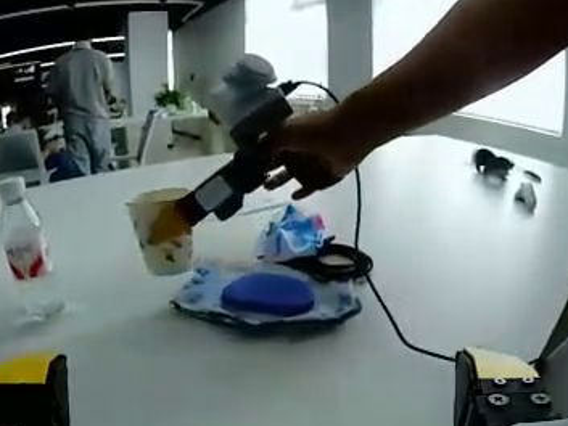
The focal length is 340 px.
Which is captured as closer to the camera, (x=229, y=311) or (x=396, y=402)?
(x=396, y=402)

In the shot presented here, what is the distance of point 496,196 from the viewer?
0.81m

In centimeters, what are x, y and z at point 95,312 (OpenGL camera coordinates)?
(-23.0, -12.4, -36.1)

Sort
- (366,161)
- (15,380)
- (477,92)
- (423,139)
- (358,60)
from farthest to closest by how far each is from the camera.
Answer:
(358,60) → (423,139) → (366,161) → (477,92) → (15,380)

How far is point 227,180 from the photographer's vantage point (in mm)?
294

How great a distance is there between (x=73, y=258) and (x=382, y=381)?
495 millimetres

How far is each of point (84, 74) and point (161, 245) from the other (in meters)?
2.58

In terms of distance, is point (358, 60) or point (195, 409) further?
point (358, 60)

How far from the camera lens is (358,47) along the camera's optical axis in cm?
297.7

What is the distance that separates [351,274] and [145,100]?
5.74 meters

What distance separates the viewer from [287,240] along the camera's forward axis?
0.47m

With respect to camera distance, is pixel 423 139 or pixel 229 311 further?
pixel 423 139

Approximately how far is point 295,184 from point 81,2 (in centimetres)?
525.1

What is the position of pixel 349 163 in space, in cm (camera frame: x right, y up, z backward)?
(6.2, 4.6, -31.2)

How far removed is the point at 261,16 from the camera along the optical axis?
161.90 inches

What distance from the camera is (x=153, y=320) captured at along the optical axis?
1.175 feet

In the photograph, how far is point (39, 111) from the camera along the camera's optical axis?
2.61 metres

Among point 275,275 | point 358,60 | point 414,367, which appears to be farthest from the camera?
point 358,60

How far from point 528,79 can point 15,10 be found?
6224 mm

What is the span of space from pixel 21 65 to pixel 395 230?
3.58 metres

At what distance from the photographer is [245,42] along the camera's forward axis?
4.55m

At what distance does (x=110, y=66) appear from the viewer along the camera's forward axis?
2.33m

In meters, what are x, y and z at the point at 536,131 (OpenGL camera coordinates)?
(1.745, 0.551, -1.811)
